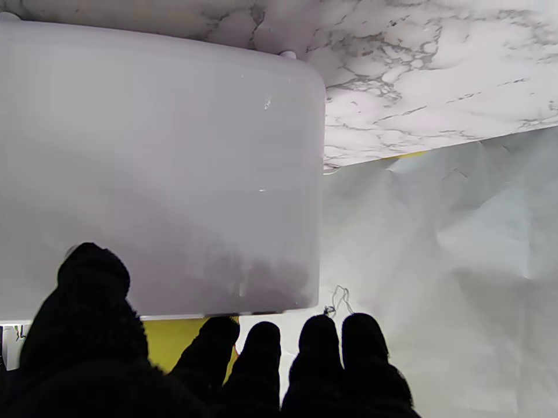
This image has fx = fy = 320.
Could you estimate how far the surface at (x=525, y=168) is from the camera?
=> Roughly 648mm from the viewpoint.
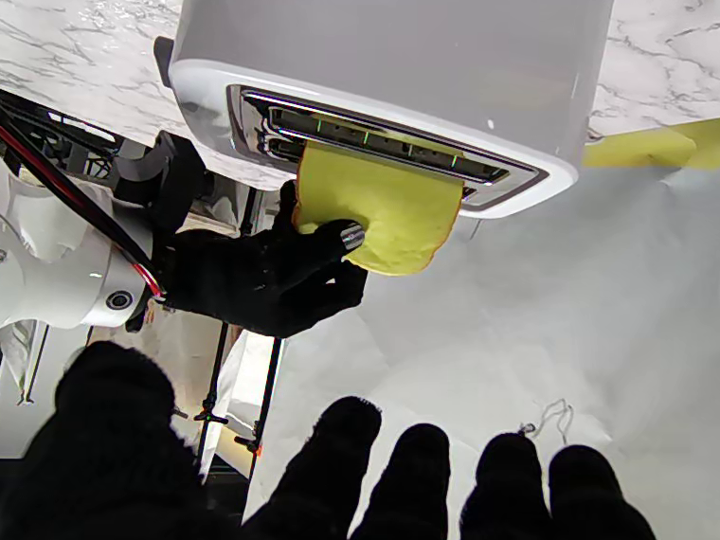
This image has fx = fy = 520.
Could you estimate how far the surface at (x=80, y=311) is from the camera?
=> Roughly 272mm from the viewpoint.
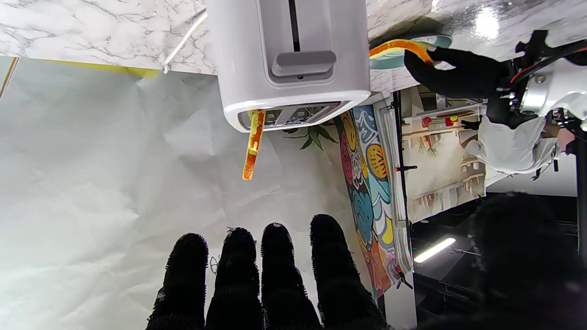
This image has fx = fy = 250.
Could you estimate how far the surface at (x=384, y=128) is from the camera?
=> Roughly 1395mm from the viewpoint.
